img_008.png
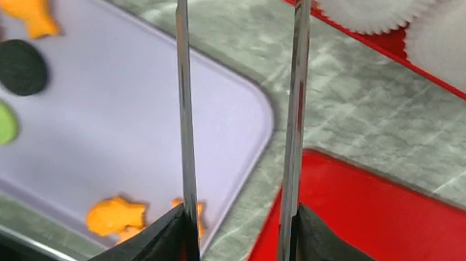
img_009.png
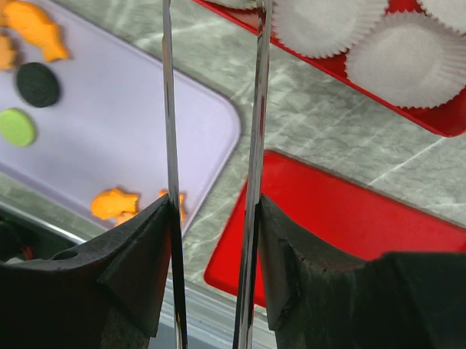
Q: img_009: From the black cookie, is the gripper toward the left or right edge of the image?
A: Right
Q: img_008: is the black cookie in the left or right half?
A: Left
